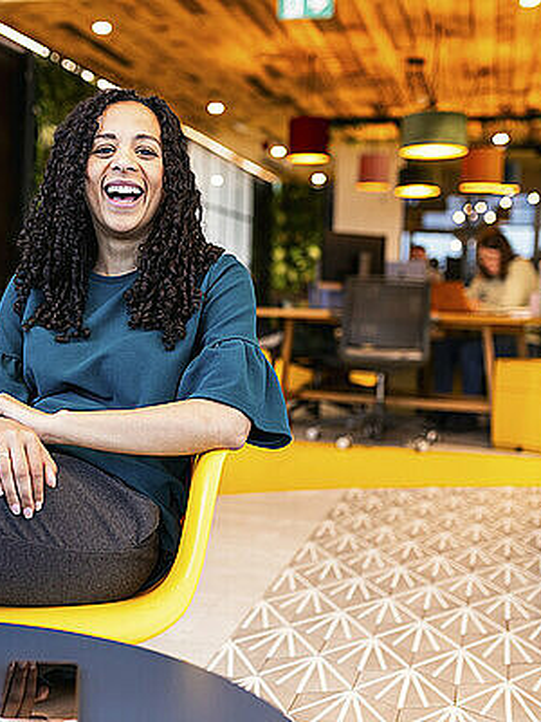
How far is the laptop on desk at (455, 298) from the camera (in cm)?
687.5
